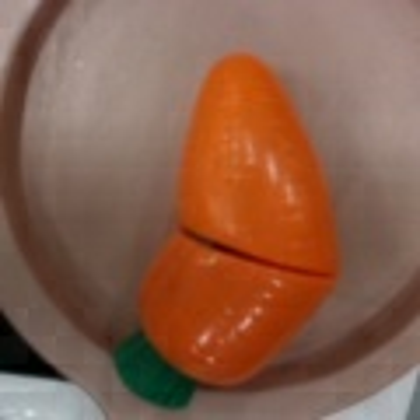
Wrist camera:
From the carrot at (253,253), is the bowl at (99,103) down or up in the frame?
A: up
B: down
A
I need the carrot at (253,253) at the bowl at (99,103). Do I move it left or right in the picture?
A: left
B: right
A
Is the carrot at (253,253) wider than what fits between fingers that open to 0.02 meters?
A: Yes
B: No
A
